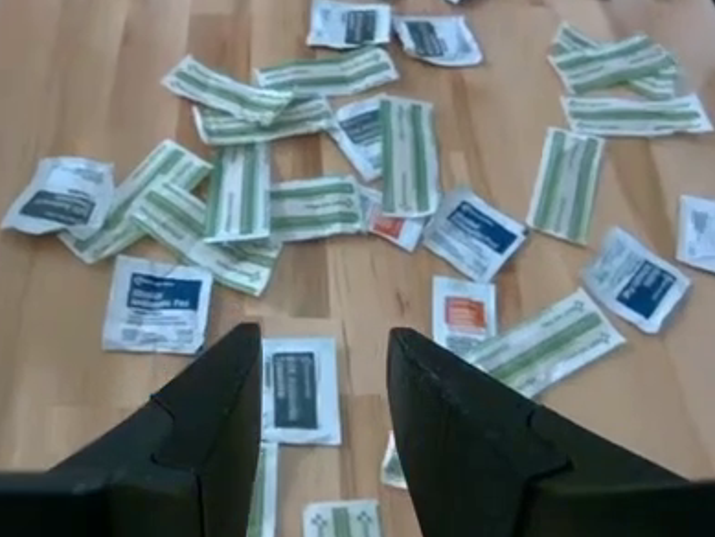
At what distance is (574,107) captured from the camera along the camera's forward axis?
0.41m

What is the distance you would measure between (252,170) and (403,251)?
9.6 cm

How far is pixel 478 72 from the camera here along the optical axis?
16.18 inches

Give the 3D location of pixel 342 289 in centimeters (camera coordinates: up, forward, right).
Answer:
(-1.1, 31.1, -0.9)

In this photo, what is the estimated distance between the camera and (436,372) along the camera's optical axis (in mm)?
88

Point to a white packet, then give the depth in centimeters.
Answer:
(296, 388), 27.9 centimeters

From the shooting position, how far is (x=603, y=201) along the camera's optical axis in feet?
1.22

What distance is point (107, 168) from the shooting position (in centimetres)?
31.9

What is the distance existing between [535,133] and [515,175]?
0.04m

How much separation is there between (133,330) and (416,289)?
0.478 ft

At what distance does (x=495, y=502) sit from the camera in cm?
7.0

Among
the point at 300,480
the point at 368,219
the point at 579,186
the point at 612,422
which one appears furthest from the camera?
the point at 579,186

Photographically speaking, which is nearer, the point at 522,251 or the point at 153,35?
the point at 522,251

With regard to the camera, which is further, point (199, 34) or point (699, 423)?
point (199, 34)

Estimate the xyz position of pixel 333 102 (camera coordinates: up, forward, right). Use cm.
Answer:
(10.5, 37.6, -1.6)

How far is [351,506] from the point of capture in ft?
0.85

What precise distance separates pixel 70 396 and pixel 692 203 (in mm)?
364

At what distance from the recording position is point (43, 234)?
0.971 feet
